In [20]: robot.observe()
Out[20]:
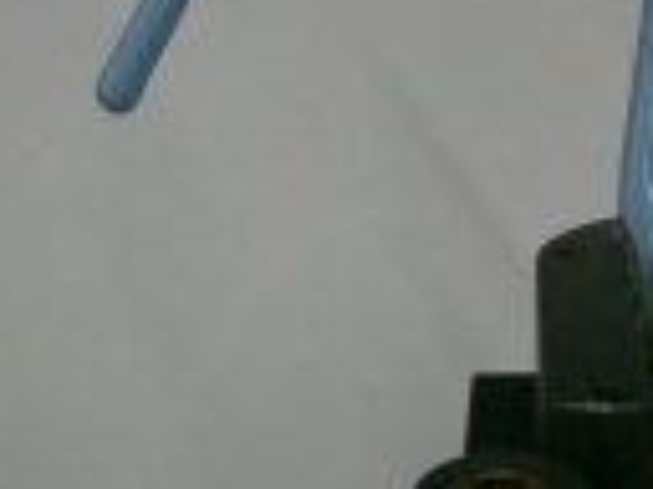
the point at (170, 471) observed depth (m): 0.17
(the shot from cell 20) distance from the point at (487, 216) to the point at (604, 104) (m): 0.03
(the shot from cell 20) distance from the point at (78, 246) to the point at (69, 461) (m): 0.04
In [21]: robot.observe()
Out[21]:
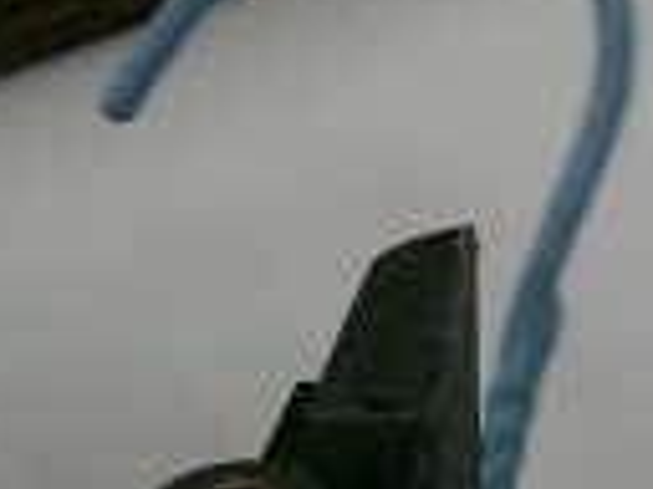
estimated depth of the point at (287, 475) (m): 0.07
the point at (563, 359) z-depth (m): 0.28
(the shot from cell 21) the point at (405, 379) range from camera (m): 0.08
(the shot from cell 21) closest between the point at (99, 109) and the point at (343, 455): point at (343, 455)
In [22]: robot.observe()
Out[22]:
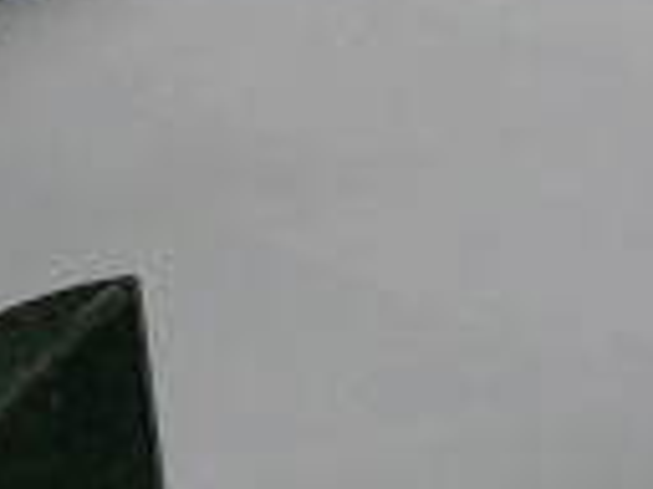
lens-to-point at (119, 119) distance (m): 0.43
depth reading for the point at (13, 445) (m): 0.08
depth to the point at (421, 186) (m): 0.36
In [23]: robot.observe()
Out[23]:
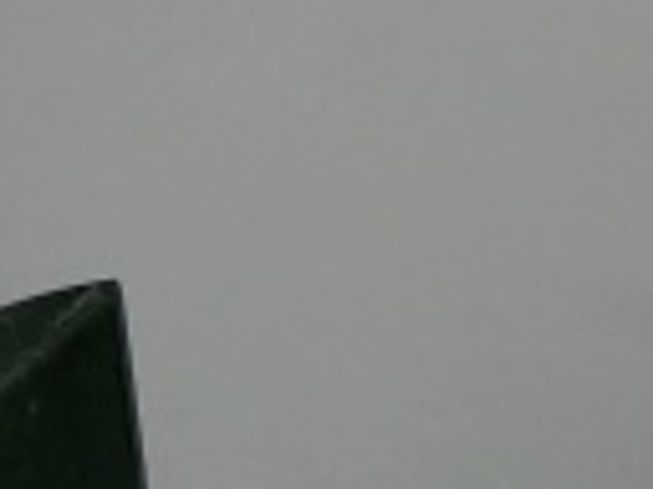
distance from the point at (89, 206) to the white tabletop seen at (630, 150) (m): 0.15
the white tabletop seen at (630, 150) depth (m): 0.30
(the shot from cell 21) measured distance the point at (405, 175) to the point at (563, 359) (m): 0.08
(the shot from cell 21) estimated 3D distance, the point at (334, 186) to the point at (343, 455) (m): 0.26
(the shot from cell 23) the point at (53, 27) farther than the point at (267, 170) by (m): 0.08
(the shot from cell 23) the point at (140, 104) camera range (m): 0.36
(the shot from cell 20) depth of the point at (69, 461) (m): 0.18
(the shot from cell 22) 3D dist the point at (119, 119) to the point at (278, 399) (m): 0.17
